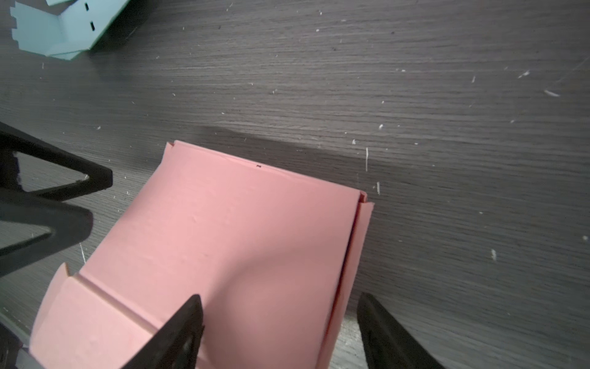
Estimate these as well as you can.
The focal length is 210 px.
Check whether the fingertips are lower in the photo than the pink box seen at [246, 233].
yes

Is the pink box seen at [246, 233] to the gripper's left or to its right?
left

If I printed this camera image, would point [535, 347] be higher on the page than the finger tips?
no

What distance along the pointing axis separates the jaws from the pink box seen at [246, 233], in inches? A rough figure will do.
1

